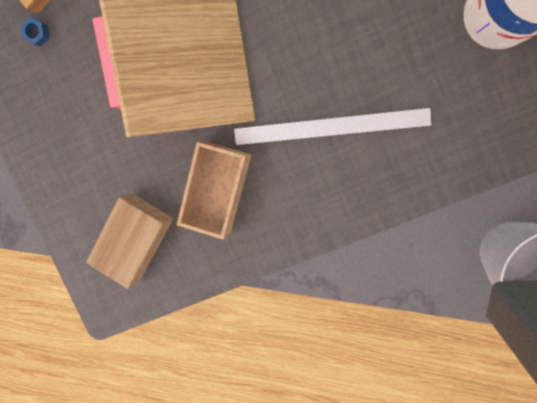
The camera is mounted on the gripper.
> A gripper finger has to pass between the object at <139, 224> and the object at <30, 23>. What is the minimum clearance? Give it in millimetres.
149
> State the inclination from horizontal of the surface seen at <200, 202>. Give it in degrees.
0
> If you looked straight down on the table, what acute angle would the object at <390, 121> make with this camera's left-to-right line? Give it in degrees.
5
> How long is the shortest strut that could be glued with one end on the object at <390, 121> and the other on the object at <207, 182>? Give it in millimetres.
5
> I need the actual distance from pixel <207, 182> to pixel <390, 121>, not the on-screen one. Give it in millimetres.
157
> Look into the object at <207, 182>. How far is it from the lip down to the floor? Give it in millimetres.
26
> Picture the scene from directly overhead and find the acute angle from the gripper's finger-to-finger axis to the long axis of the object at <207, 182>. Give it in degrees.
73
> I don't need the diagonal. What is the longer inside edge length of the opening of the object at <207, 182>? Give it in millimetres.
65
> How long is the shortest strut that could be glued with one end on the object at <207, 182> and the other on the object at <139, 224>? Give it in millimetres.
12
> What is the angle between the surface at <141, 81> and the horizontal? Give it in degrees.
45
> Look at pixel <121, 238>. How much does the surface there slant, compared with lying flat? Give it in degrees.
0
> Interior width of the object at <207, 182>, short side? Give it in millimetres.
35
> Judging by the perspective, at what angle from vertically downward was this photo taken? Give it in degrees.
11
